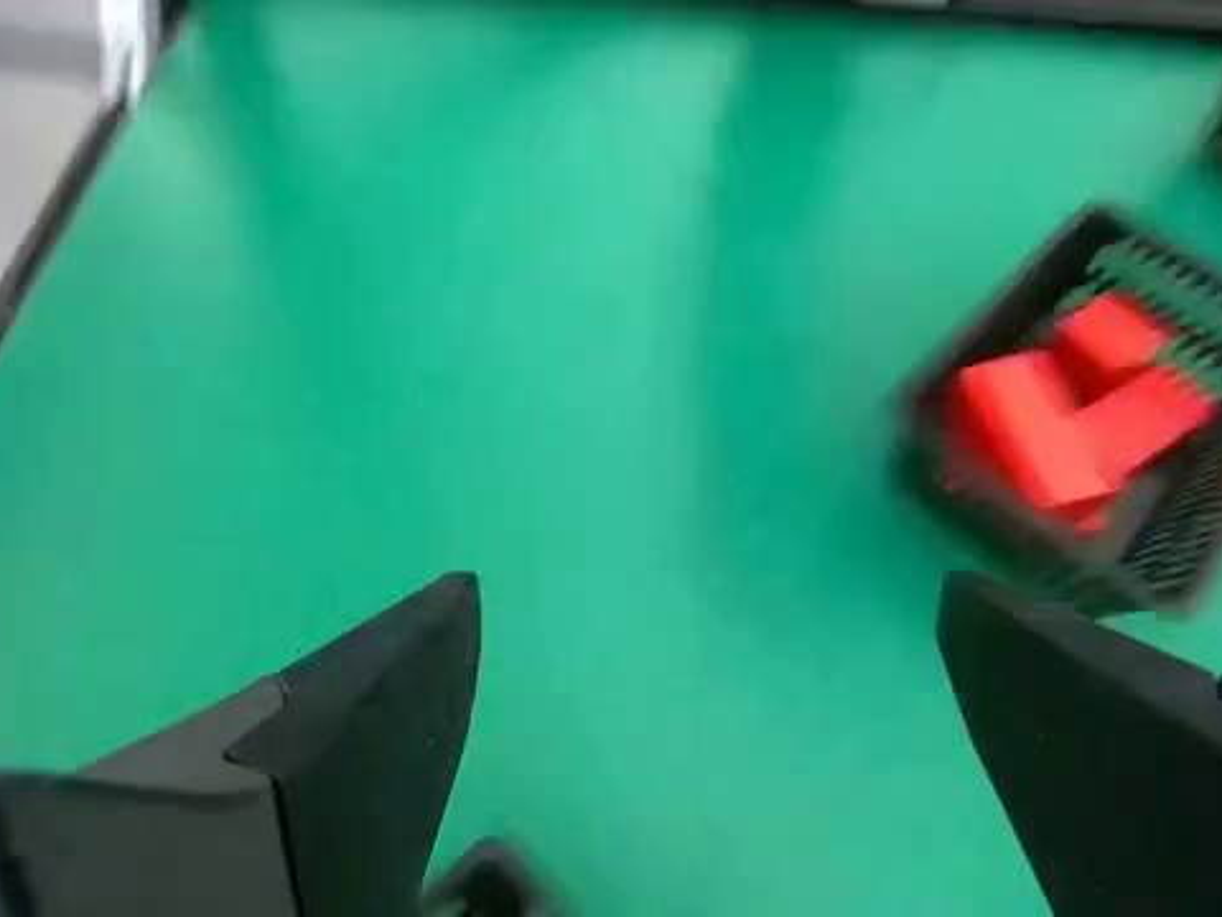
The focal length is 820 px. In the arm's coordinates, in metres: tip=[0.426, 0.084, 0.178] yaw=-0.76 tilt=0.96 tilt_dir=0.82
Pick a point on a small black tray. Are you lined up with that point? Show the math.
Small black tray: pixel (1177, 533)
Going straight down, the gripper lands at: (670, 844)
Offset right in the image ≈ 0.180 m
Offset up in the image ≈ 0.095 m
Image right, in the arm's axes = (cos(yaw), sin(yaw)) = (cos(-0.76), sin(-0.76)) = (0.725, -0.689)
Image up, in the arm's axes = (-sin(yaw), cos(yaw)) = (0.689, 0.725)
Move = offset right · image right + offset up · image up = 0.180 · (0.725, -0.689) + 0.095 · (0.689, 0.725) = (0.196, -0.055) m
Target = tip + move = (0.426, 0.084) + (0.196, -0.055) = (0.622, 0.029) m
Length of the move = √(0.196² + (-0.055)²) = 0.204 m
Lined up (within 0.02 m)? 0.204 ≥ 0.02, so no
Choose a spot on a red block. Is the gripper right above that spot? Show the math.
Red block: pixel (1111, 334)
Going straight down, the gripper lands at: (670, 844)
Offset right in the image ≈ 0.179 m
Offset up in the image ≈ 0.180 m
Image right, in the arm's axes = (cos(yaw), sin(yaw)) = (cos(-0.76), sin(-0.76)) = (0.725, -0.689)
Image up, in the arm's axes = (-sin(yaw), cos(yaw)) = (0.689, 0.725)
Move = offset right · image right + offset up · image up = 0.179 · (0.725, -0.689) + 0.180 · (0.689, 0.725) = (0.254, 0.007) m
Target = tip + move = (0.426, 0.084) + (0.254, 0.007) = (0.680, 0.091) m
Length of the move = √(0.254² + 0.007²) = 0.254 m
Lined up (within 0.02 m)? 0.254 ≥ 0.02, so no
